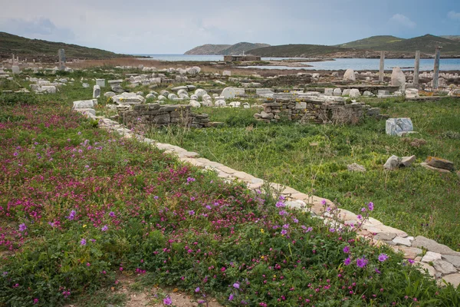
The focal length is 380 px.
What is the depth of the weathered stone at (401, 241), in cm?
422.3
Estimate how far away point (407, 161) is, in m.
7.82
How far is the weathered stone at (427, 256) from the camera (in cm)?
387.3
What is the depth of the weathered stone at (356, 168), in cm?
758.0
